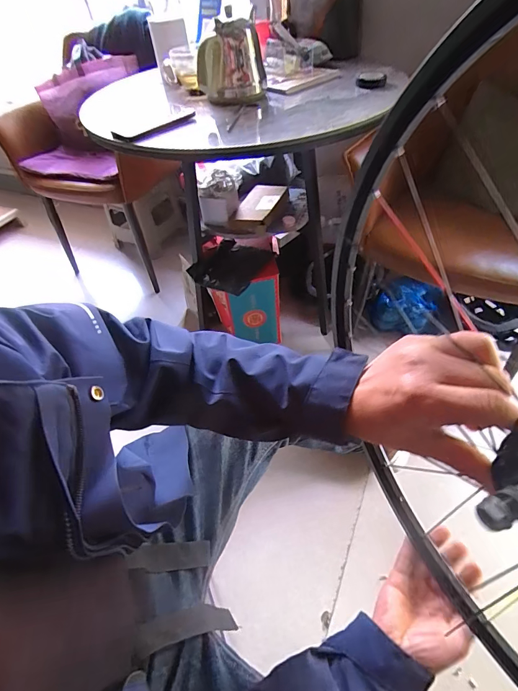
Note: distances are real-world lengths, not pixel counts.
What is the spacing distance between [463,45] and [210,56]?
0.62m

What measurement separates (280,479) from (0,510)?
80.4 centimetres

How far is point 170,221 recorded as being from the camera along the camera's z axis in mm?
1606

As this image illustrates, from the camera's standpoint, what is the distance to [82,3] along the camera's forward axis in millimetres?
1813

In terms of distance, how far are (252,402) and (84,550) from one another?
17.9 cm

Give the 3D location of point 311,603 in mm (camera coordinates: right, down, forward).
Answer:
(113, 553, 774)

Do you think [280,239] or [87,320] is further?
[280,239]

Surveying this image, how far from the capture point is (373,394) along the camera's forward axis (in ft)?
0.93

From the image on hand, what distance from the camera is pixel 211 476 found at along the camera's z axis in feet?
1.84

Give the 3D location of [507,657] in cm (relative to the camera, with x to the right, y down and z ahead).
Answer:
(24.8, 31.2, 36.2)

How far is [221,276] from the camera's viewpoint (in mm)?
1051

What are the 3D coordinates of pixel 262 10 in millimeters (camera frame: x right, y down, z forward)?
(10, -1016, 1092)

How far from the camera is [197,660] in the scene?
439 mm

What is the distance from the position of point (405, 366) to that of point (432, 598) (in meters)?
0.35

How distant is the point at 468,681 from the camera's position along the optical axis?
2.206ft

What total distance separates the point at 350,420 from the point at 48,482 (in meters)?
0.22

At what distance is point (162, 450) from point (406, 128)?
528mm

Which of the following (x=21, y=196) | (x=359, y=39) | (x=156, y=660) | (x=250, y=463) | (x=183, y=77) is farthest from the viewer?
(x=21, y=196)

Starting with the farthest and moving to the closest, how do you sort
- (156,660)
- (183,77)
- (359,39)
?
(359,39)
(183,77)
(156,660)

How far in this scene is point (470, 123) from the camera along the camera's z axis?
2.823ft

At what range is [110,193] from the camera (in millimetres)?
1203

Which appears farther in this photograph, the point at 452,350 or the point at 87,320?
the point at 87,320

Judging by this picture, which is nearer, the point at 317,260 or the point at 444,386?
the point at 444,386
